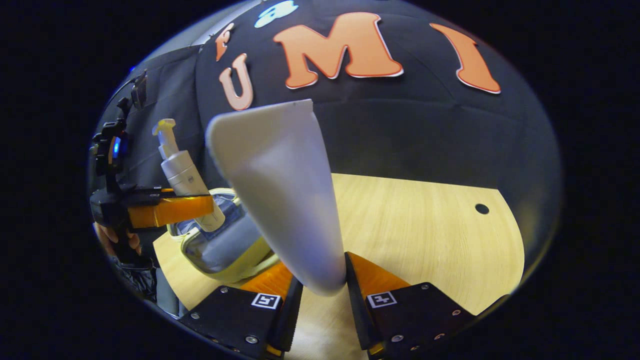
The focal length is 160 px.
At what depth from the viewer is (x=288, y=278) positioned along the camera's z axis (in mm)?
95

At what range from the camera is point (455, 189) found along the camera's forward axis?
376 millimetres

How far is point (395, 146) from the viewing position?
42.5 centimetres

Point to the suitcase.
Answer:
(225, 245)

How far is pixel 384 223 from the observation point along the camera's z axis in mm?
344

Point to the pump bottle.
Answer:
(182,172)

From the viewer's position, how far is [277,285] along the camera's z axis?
3.26 inches

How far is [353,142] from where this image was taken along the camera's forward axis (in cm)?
48.4

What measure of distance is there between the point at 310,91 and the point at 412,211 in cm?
48.3

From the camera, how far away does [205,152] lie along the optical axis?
2.927 ft

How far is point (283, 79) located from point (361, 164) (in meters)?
0.428

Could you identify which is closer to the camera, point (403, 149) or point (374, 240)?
point (374, 240)

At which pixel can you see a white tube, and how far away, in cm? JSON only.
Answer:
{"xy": [285, 195], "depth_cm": 5.9}

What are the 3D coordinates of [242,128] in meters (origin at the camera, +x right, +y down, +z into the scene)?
(-0.026, -0.021, 0.045)

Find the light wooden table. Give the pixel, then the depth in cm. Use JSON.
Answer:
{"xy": [425, 230], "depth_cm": 29.0}

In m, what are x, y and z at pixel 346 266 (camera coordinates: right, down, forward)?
(0.020, 0.075, 0.114)

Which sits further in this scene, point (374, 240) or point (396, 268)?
point (374, 240)

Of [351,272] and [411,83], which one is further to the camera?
[411,83]

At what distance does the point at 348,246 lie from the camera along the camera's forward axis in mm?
309

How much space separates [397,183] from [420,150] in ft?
0.467

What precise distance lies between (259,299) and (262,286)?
0.069 ft
